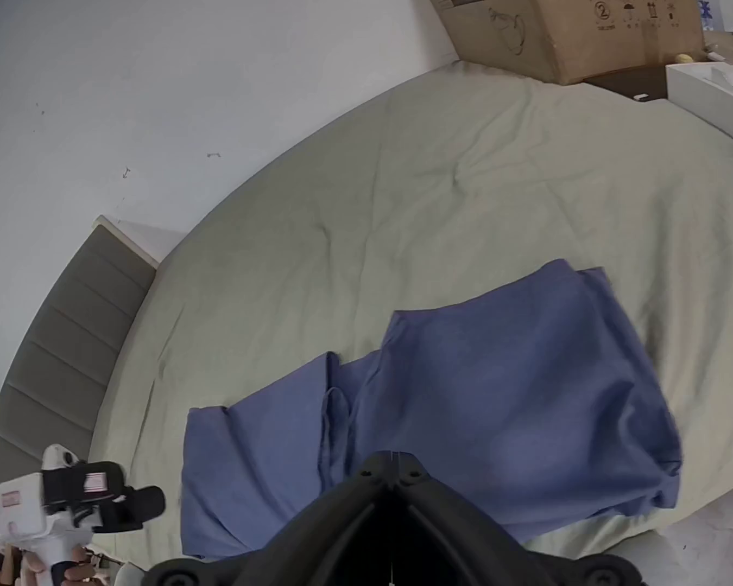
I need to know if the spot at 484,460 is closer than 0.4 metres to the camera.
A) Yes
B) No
A
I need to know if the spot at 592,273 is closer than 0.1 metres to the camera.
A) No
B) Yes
A
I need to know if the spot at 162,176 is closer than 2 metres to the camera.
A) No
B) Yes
B
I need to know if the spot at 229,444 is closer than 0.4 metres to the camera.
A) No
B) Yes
B
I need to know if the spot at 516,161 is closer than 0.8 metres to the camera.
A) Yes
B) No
A
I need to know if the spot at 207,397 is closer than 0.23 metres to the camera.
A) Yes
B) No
B
